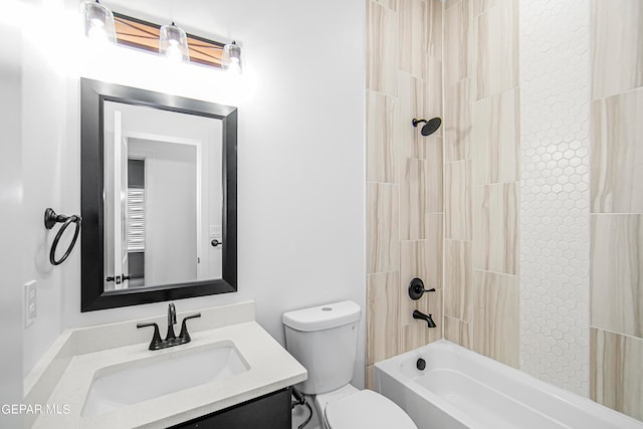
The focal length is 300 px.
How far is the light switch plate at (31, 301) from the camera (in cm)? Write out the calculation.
Edge pixels: (30, 281), (30, 326)
Real size ≈ 12.0 cm
Size in pixels = 326 − 281 = 45 px
Distance from the camera = focal length × real size / size in pixels = 300 × 12.0 / 45 = 80.0 cm
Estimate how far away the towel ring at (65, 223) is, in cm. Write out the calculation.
Edge pixels: (51, 208), (52, 265)
Real size ≈ 17.4 cm
Size in pixels = √((52 − 51)² + (265 − 208)²) = 57 px
Distance from the camera = focal length × real size / size in pixels = 300 × 17.4 / 57 = 91.6 cm
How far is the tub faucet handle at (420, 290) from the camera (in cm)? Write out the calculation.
Edge pixels: (407, 288), (435, 289)
Real size ≈ 17.8 cm
Size in pixels = √((435 − 407)² + (289 − 288)²) = 28 px
Distance from the camera = focal length × real size / size in pixels = 300 × 17.8 / 28 = 190.7 cm
